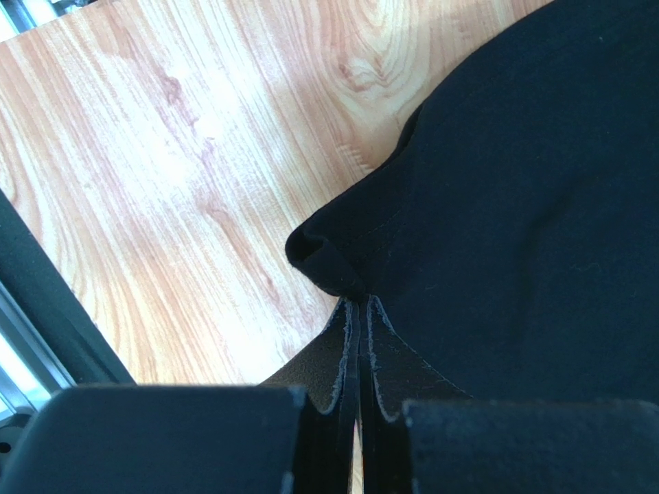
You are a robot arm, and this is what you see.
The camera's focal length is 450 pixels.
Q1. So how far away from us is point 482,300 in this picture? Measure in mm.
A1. Roughly 236 mm.

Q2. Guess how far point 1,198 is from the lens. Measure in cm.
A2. It's 22.3 cm away.

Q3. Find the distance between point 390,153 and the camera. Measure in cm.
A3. The depth is 21.5 cm.

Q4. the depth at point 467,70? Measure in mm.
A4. That's 207 mm.

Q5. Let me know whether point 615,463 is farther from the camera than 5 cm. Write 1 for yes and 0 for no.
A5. 0

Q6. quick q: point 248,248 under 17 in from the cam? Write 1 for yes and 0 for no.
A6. 1

